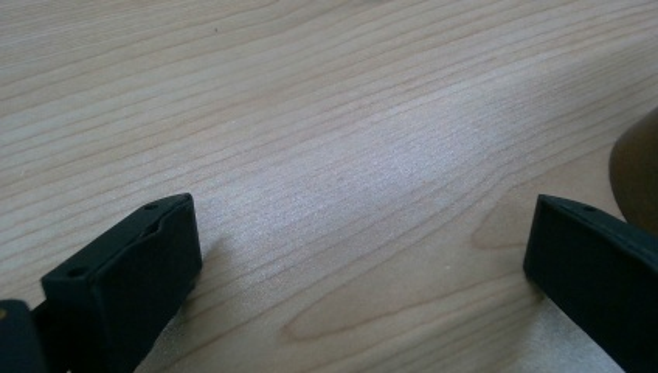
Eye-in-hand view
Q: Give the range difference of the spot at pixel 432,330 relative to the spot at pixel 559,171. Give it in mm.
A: -21
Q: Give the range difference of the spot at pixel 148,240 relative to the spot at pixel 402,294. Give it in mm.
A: -29
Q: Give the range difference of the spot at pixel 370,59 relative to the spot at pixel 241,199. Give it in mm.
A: 26
